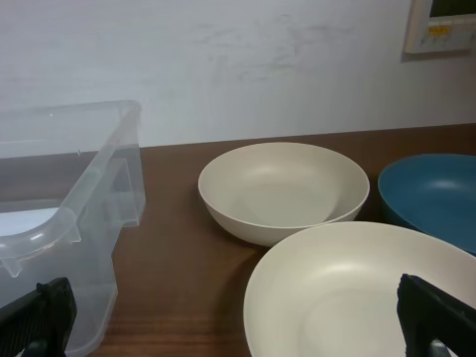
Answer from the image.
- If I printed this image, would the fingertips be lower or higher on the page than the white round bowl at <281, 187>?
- Lower
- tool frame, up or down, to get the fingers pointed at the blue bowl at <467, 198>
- Down
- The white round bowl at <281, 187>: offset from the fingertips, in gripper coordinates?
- Right: 73 mm, down: 132 mm and forward: 339 mm
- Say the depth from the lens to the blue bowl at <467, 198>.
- Roughly 403 mm
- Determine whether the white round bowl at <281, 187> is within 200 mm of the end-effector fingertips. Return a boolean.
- False
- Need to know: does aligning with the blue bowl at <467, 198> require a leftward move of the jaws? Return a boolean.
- False
